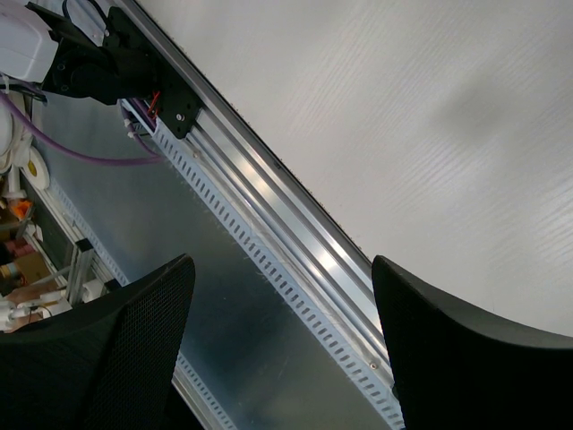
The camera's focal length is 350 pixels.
How far back from the lens is point (232, 359)?
A) 16.0 inches
B) 23.3 inches
C) 7.5 inches
D) 11.0 inches
B

Out of point (227, 42) and point (235, 408), which is closer in?
A) point (235, 408)
B) point (227, 42)
B

the depth at point (466, 275)?
A) 12.7 inches
B) 22.2 inches
A

